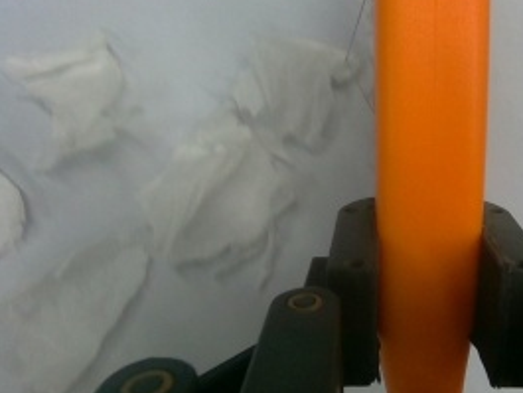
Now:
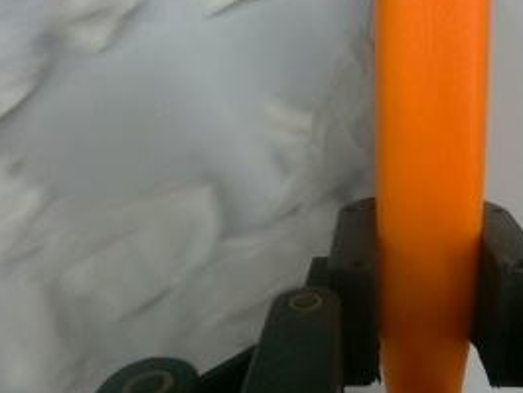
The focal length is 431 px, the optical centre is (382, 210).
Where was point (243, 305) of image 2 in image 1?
[19, 276]
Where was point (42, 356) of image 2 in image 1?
out of view
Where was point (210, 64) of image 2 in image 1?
out of view
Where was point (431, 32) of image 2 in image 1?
moved
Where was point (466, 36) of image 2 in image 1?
moved
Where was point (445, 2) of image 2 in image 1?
moved
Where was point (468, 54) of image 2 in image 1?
moved
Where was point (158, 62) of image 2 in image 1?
out of view
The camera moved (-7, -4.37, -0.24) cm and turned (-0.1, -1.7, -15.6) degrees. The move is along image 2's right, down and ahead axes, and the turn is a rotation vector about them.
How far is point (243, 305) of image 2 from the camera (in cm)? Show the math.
Match in image 1: (19, 276)
Lens distortion: small
Without the rotation = (19, 276) rotated by (0.1, 1.7, 15.6) degrees = (36, 178)
Parallax in x = 36 − 243 = -207 px
Pixels from centre = 36 − 382 = -346 px
Depth = (focal length × move right − pixels from centre × move ahead) / parallax = (431 × (-7) − (-346) × (-0.24)) / (-207) = (-3017 − 83.04) / (-207) = -3100.04 / (-207) = 15.0 cm
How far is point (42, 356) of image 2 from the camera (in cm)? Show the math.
Match in image 1: out of view, so can't triangulate
Depth by eye ≈ 13.5 cm
